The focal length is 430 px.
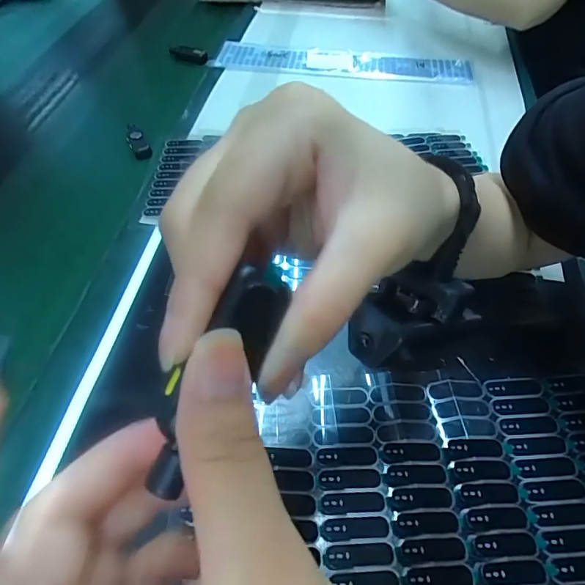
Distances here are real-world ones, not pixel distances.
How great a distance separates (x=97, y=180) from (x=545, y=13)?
1287mm

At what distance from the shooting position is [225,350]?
92 mm

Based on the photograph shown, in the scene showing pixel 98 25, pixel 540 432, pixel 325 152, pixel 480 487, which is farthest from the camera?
pixel 98 25

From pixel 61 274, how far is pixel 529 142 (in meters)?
1.720

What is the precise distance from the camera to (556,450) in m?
0.273

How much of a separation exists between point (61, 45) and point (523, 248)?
1.314 meters

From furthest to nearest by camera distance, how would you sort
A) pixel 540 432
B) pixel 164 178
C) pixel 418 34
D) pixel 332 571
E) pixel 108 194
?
pixel 108 194
pixel 418 34
pixel 164 178
pixel 540 432
pixel 332 571

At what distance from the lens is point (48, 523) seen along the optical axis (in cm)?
9.8

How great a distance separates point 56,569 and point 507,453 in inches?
10.28

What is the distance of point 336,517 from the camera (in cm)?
24.5

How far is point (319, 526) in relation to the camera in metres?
0.241

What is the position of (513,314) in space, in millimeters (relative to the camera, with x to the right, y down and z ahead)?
(173, 17, 335)

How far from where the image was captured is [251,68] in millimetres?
559

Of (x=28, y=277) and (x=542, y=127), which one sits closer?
(x=542, y=127)

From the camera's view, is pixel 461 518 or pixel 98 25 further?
pixel 98 25

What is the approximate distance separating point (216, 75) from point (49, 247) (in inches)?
51.24

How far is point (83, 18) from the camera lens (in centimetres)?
110.7

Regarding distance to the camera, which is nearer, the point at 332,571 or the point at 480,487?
the point at 332,571

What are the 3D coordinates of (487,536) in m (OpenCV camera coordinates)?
(0.108, 0.135, 0.238)

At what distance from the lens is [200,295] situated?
98mm

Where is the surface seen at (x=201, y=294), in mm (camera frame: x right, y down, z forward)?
(-21, 0, 98)

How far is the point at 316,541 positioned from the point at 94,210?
60.73 inches

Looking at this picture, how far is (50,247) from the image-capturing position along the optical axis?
158.9cm
